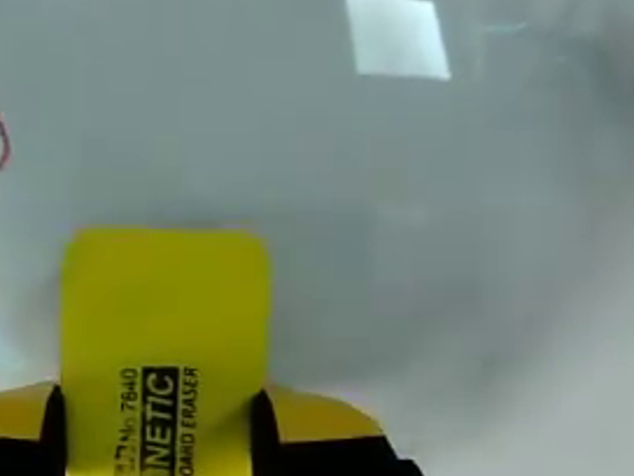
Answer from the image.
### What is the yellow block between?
The two gripper fingers

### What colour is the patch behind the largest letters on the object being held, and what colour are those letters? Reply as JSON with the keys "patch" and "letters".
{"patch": "black", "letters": "yellow"}

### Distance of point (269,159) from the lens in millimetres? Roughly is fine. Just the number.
146

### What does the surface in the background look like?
Smooth, shiny and pale grey

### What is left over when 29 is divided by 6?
5

